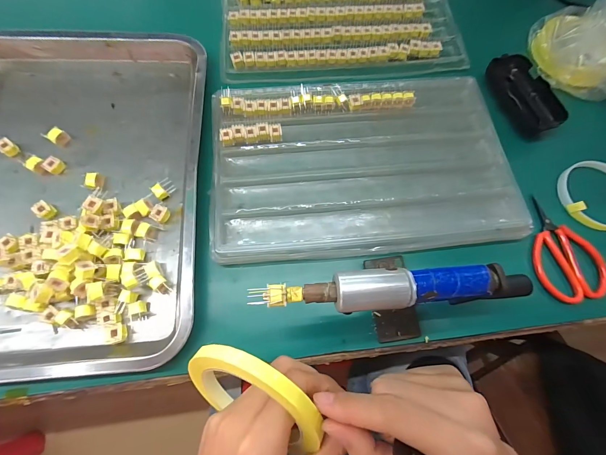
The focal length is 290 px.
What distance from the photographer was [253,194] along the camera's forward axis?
1.040 ft

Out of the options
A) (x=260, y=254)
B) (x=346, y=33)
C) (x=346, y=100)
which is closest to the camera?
(x=260, y=254)

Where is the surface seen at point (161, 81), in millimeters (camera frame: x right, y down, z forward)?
(-179, -186, 368)

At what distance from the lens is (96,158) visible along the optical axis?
0.331 metres

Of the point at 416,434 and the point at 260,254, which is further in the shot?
the point at 260,254

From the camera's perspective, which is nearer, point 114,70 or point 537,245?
point 537,245

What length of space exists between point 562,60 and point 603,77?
1.88 inches

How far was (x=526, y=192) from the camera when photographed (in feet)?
1.082

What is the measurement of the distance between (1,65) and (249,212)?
14.49 inches

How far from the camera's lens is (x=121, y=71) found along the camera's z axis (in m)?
0.366

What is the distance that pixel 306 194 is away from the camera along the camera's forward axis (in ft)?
1.041

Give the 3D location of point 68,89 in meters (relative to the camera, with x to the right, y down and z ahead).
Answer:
(-0.287, -0.169, 0.354)

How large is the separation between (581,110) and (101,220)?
59.9 cm

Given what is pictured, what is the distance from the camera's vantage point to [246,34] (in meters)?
0.377

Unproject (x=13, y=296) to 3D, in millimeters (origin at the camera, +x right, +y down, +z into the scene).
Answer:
(-266, 63, 266)

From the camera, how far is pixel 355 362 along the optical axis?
50.7 cm

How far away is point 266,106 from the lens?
33.1 cm

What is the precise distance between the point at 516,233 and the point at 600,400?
0.434 metres

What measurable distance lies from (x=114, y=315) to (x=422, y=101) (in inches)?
16.07

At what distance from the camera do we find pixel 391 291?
0.555 ft

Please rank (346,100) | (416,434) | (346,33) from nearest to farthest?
(416,434) < (346,100) < (346,33)

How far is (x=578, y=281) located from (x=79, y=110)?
0.587m

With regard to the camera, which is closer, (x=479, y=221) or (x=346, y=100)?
(x=479, y=221)
